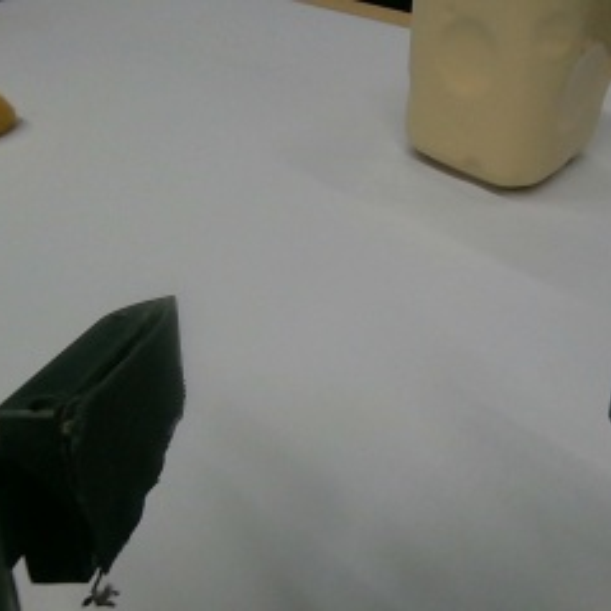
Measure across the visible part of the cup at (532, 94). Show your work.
Physical size ≈ 9.6 cm
Opposite edges: (408, 94), (604, 94)
Size in the image = 604 − 408 = 196 px
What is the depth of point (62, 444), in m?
0.063
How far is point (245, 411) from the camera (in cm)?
18.4
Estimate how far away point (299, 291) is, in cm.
22.7
